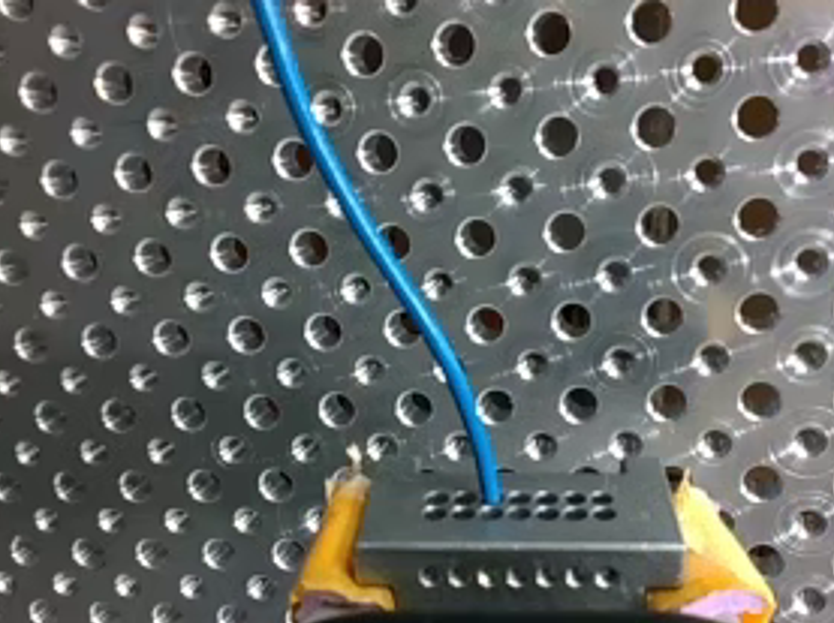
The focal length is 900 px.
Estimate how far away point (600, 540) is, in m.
0.12
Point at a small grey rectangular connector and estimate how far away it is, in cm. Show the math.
Location: (576, 546)
Edges: (355, 546), (677, 533)
Size in the image = sqrt((677 - 355)^2 + (546 - 533)^2) = 322 px
True size ≈ 4.3 cm
Distance from the camera = focal length * true size / size in the image = 900 * 4.3 / 322 = 12.0 cm
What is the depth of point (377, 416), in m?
0.22
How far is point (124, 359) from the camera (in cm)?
22.9
